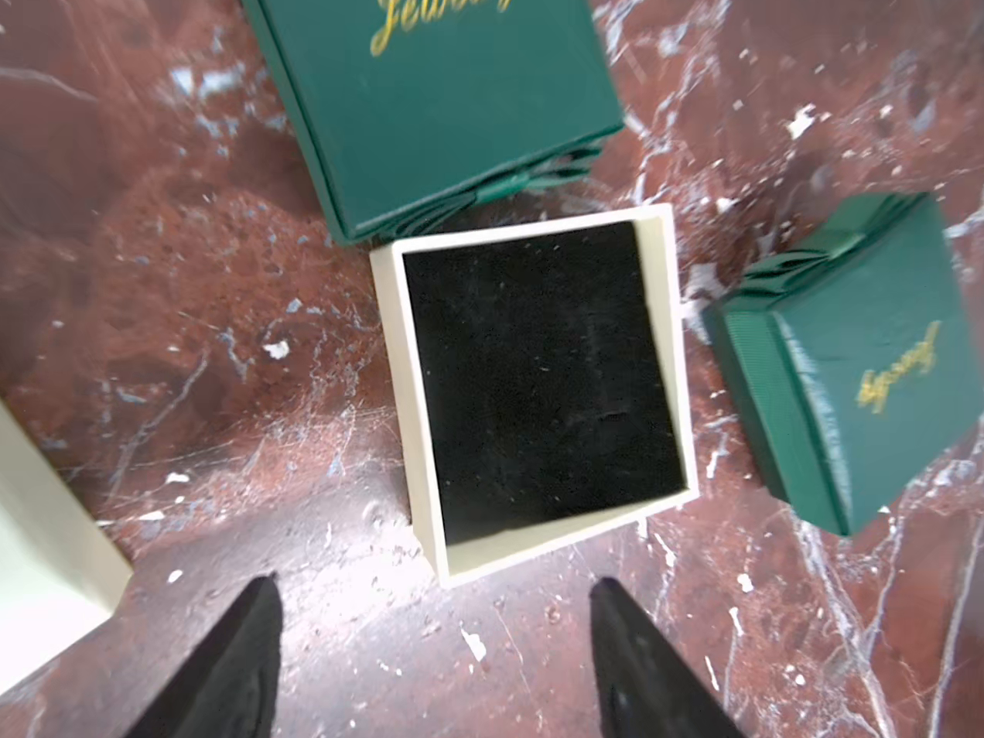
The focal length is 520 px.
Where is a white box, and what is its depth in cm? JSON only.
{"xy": [462, 562], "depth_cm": 14.1}
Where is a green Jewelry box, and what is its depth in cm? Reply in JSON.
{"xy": [838, 333], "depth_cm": 17.1}
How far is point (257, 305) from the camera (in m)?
0.150
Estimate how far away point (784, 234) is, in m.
0.213
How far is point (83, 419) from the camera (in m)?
0.137
